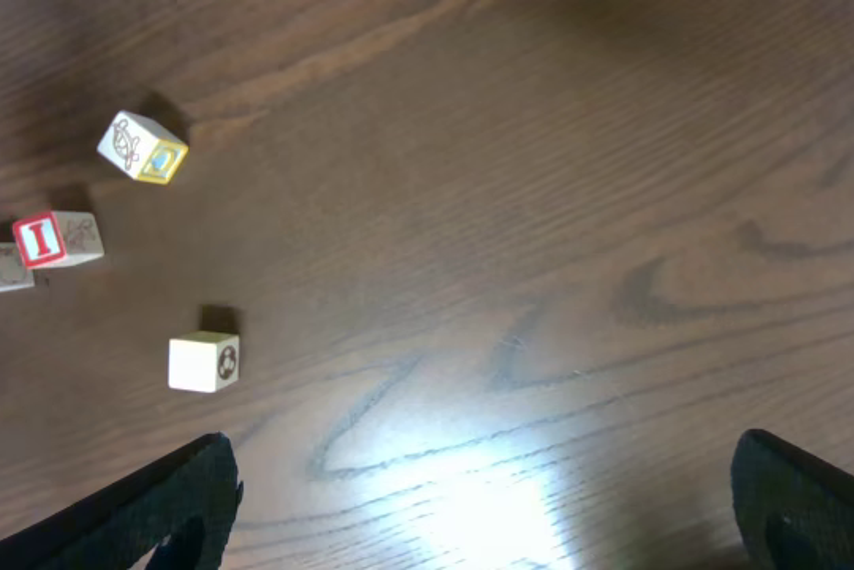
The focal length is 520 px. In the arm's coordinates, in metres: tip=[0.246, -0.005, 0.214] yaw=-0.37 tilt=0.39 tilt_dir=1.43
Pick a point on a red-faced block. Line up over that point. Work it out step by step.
Red-faced block: at (57, 236)
Where the gripper would land: (512, 321)
Offset right in the image ≈ -0.278 m
Offset up in the image ≈ 0.052 m
Image right, in the arm's axes = (cos(yaw), sin(yaw)) = (cos(-0.37), sin(-0.37)) = (0.932, -0.362)
Image up, in the arm's axes = (-sin(yaw), cos(yaw)) = (0.362, 0.932)
Move = offset right × image right + offset up × image up = -0.278 × (0.932, -0.362) + 0.052 × (0.362, 0.932) = (-0.240, 0.149) m
Goal = tip + move = (0.246, -0.005) + (-0.240, 0.149) = (0.006, 0.144) m
Length of the move = √((-0.240)² + 0.149²) = 0.282 m
Lined up to begin with (within 0.02 m)? 0.282 ≥ 0.02, so no
